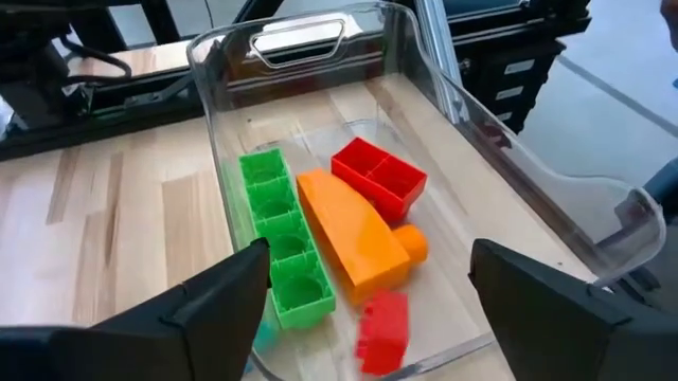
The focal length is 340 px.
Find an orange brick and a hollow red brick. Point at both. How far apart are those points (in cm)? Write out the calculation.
Orange brick: pixel (352, 231), depth ≈ 21.3 cm
Hollow red brick: pixel (379, 178), depth ≈ 24.0 cm
Offset across the image ≈ 3.9 cm
Depth offset = 24.0 − 21.3 = 2.7 cm
Distance = √(offset across the image² + depth offset²) = √(3.9² + 2.7²) = 4.7 cm
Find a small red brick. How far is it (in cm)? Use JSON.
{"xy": [381, 330], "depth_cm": 17.4}
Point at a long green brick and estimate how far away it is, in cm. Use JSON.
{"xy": [278, 238], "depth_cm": 21.0}
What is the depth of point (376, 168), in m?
0.240
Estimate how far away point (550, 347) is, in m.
0.073
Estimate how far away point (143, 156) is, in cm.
31.4
